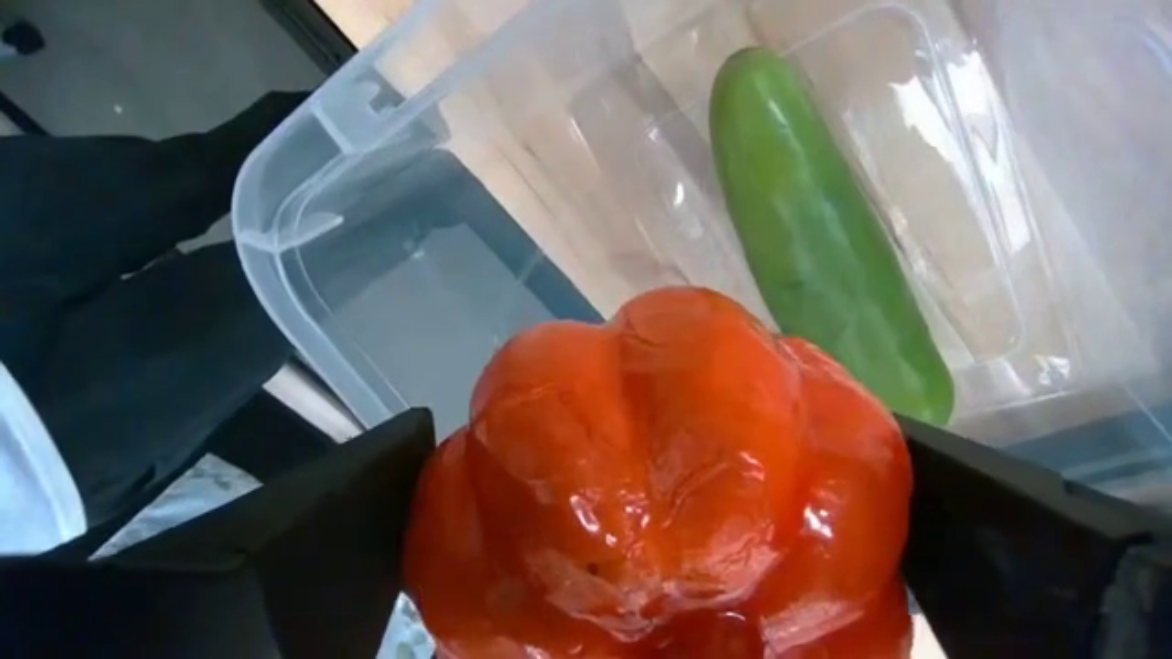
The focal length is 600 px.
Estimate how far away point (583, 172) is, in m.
0.261
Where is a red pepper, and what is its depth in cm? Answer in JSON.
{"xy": [661, 440], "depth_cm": 7.3}
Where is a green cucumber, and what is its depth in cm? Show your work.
Location: (826, 238)
Endpoints: (755, 277), (878, 221)
Span in pixels = √((878 - 755)² + (277 - 221)²) = 135 px
Actual span ≈ 5.0 cm
Depth = focal length · actual span / span in pixels = 600 · 5.0 / 135 = 22.2 cm
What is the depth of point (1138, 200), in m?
0.203
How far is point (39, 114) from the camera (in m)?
1.539
